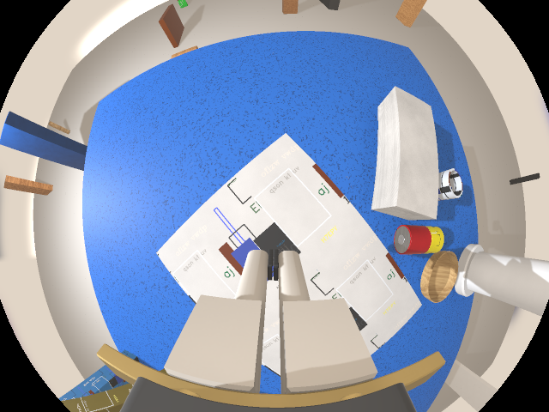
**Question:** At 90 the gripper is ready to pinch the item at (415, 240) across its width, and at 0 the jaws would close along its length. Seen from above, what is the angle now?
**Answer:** 4°.

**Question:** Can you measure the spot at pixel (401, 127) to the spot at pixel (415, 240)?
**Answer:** 5 in.

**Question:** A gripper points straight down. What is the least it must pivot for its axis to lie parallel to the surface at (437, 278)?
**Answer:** 90°.

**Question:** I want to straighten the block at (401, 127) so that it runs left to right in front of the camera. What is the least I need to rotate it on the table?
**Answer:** 77°.

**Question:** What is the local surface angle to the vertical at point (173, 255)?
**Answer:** 90°.

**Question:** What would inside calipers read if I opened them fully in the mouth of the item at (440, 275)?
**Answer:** 3 in.

